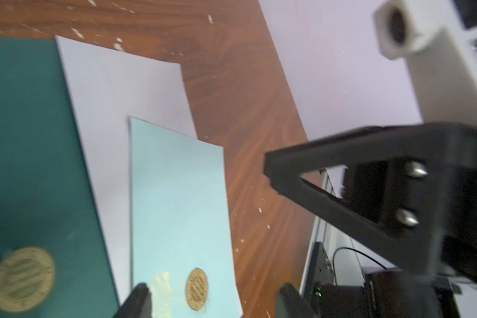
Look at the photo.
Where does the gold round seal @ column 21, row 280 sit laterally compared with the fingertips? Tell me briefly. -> From here, 3.2 in left.
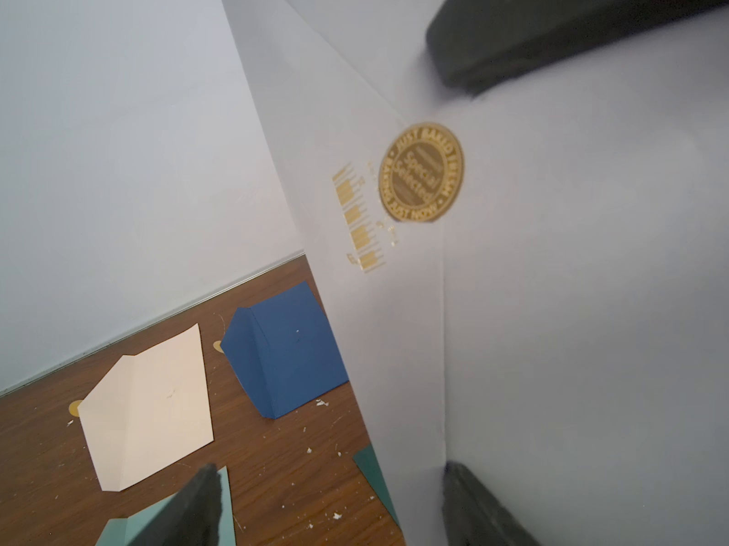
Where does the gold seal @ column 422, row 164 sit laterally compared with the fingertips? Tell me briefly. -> From here, 1.0 in right.
